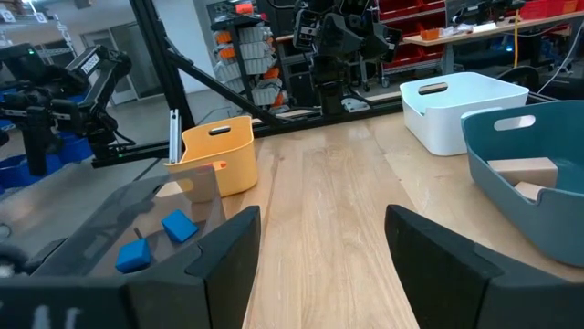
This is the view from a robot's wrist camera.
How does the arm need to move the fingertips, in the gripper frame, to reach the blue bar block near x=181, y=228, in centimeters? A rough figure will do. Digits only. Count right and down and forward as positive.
-15, +15, +23

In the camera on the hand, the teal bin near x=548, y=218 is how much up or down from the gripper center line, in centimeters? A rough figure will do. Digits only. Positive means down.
+6

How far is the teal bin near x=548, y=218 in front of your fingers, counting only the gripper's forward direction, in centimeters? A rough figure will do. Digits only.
11

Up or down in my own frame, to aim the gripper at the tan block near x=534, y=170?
down

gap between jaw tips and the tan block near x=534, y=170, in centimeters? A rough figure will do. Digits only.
32

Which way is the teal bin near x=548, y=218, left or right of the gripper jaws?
right

